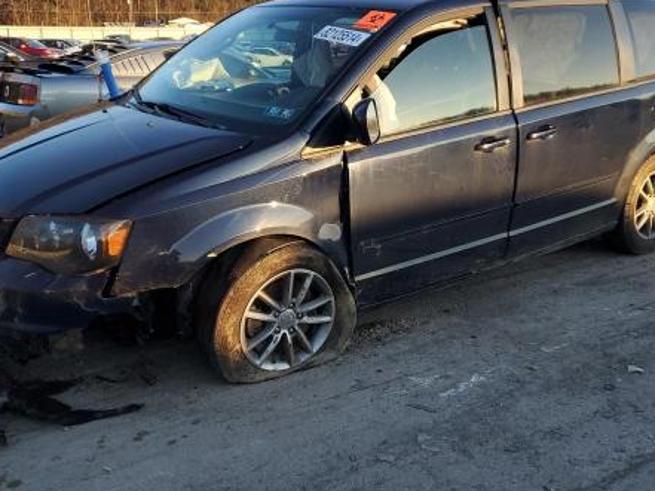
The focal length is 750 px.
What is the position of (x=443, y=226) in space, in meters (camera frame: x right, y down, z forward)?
(0.60, -0.10, 3.91)

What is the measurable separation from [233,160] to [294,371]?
3.52 ft

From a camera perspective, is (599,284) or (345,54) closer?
(345,54)

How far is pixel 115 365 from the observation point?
3698 millimetres

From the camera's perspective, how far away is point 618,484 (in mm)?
2855

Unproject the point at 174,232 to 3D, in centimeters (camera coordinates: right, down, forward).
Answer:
(-64, -6, 313)

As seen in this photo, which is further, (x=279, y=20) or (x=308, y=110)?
(x=279, y=20)

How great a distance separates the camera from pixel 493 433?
3171mm

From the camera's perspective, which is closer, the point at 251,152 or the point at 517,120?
the point at 251,152

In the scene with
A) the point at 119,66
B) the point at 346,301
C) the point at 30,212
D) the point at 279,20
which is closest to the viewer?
the point at 30,212

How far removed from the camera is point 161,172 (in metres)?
3.22

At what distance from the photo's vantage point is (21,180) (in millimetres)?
3324

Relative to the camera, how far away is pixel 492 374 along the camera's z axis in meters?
3.67

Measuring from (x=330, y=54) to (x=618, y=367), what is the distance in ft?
6.97

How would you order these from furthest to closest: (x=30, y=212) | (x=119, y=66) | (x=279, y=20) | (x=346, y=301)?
(x=119, y=66), (x=279, y=20), (x=346, y=301), (x=30, y=212)

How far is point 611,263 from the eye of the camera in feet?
17.2

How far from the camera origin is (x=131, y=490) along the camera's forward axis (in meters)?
2.81

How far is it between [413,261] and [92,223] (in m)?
1.63

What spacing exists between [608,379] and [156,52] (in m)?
7.58

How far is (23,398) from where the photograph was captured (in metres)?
3.31

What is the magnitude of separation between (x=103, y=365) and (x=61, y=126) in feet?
4.31

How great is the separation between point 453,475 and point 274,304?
1.10 metres

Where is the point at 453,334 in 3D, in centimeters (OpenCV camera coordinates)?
(68, 48, 410)
